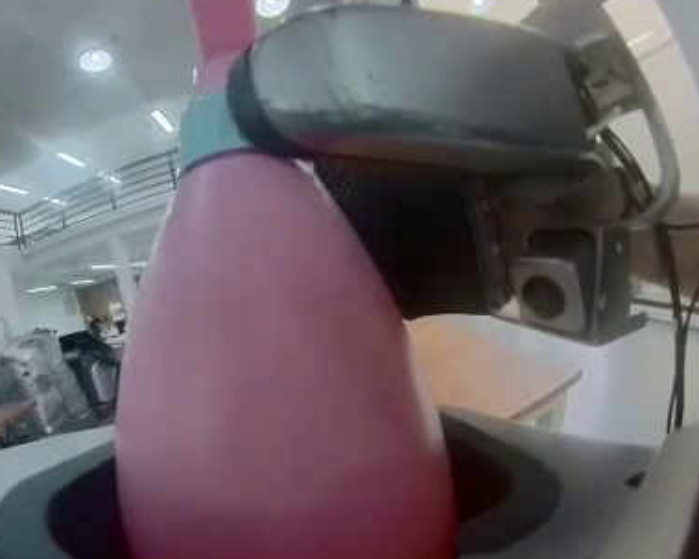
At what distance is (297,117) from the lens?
4.3 cm

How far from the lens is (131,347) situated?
0.146 feet

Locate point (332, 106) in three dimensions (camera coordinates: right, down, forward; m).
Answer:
(-0.002, -0.028, 0.041)

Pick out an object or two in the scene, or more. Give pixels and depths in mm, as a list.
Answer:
- teal collar (207, 150): 56 mm

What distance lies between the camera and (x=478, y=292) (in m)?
0.084

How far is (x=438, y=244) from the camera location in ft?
0.277

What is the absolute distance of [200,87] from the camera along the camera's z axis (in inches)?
2.29

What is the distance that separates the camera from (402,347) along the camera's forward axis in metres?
0.059

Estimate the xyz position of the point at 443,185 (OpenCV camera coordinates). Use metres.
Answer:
(0.027, -0.026, 0.077)

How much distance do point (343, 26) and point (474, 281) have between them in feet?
0.240

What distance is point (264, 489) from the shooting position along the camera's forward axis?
3.8 cm

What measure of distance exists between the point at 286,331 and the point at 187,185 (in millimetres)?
41

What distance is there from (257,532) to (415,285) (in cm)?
7.7

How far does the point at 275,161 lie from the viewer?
2.33 inches
